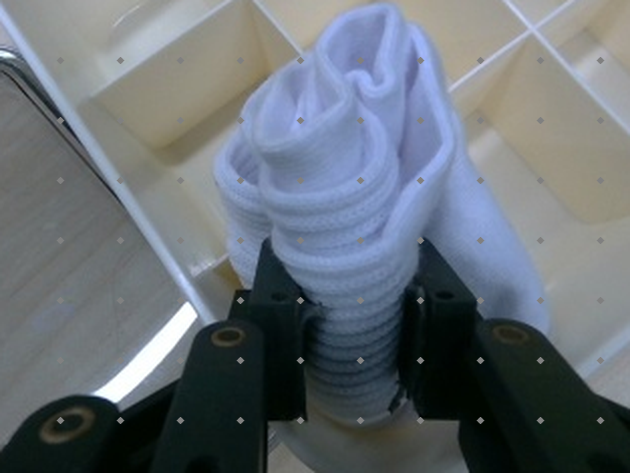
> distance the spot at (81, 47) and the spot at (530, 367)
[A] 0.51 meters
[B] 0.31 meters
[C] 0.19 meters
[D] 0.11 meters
C
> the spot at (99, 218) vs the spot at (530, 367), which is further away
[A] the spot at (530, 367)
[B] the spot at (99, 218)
B
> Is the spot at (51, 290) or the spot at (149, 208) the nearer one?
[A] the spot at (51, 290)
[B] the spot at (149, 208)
B
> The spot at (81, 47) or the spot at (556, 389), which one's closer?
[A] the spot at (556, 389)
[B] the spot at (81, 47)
A
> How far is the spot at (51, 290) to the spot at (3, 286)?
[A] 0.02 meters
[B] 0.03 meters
A
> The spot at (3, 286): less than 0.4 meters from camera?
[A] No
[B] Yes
B
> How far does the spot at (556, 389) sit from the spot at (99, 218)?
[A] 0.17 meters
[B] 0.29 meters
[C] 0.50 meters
A
